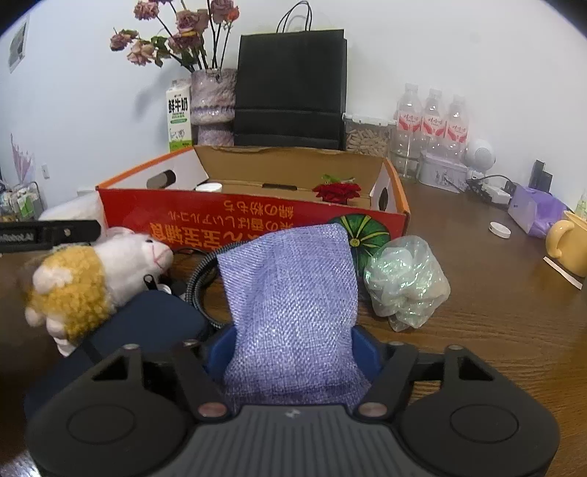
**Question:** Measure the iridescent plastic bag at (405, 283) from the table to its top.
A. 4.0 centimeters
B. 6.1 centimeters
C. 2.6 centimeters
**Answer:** B

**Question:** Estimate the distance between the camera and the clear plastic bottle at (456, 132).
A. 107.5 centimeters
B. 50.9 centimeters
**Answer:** B

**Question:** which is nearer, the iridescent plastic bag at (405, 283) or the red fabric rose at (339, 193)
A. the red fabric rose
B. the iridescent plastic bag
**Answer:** B

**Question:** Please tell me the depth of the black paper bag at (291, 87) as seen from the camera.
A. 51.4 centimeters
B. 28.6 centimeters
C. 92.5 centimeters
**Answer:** A

